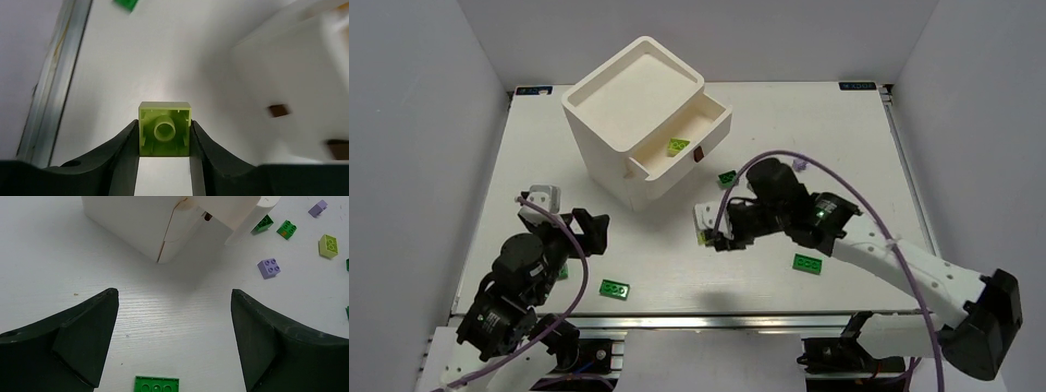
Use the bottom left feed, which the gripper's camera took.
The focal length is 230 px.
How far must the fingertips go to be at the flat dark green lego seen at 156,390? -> The gap is 24.0 centimetres.
